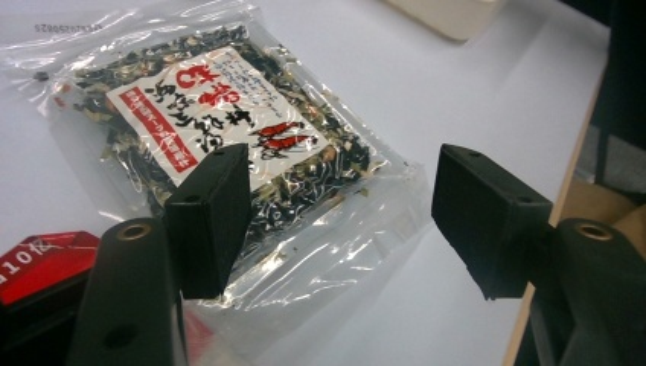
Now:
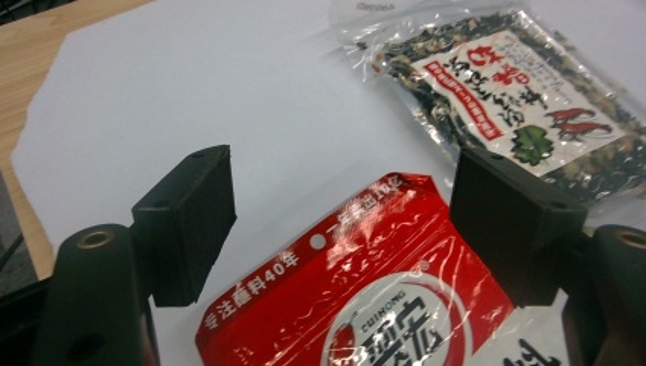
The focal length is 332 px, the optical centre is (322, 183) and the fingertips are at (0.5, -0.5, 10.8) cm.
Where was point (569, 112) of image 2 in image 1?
[277, 127]
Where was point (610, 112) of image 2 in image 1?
[319, 121]
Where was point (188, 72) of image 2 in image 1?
out of view
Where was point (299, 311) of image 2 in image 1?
out of view
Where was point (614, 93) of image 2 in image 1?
[327, 103]
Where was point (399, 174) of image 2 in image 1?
[41, 236]
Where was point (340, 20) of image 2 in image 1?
[10, 47]
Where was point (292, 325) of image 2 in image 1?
out of view
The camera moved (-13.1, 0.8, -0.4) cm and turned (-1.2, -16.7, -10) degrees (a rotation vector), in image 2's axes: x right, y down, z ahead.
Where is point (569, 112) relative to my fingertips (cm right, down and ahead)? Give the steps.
In image 1: (277, 127)
Lens distortion: small
Corrected for the turn = (277, 127) rotated by (1.2, 16.7, 10) degrees = (385, 121)
Parallax in x = 385 - 569 = -184 px
Pixels from centre = 385 - 322 = 63 px
Depth = (focal length * move right - pixels from centre * move ahead) / parallax = (332 * (-13.1) - 63 * (-0.4)) / (-184) = (-4349.2 - (-25.2)) / (-184) = -4324 / (-184) = 23.5 cm
Right of the camera = (x - centre x) * depth / focal length = (569 - 322) * 23.5 / 332 = 17.5 cm
Down from the camera = (y - centre y) * depth / focal length = (112 - 183) * 23.5 / 332 = -5.0 cm
Offset = (right, down, depth) - fingertips = (17.5, -5.0, 23.5) - (0.5, -0.5, 10.8) = (17.0, -4.5, 12.7) cm
Between the fingers? no
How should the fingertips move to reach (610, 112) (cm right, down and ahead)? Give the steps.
In image 1: (319, 121)
Lens distortion: small
Corrected for the turn = (319, 121) rotated by (1.2, 16.7, 10) degrees = (430, 120)
Parallax in x = 430 - 610 = -180 px
Pixels from centre = 430 - 322 = 108 px
Depth = (focal length * move right - pixels from centre * move ahead) / parallax = (332 * (-13.1) - 108 * (-0.4)) / (-180) = (-4349.2 - (-43.2)) / (-180) = -4306 / (-180) = 23.9 cm
Right of the camera ≈ 20.9 cm
Down from the camera ≈ -5.2 cm
Offset = (right, down, depth) - fingertips = (20.9, -5.2, 23.9) - (0.5, -0.5, 10.8) = (20.4, -4.7, 13.1) cm
Between the fingers? no
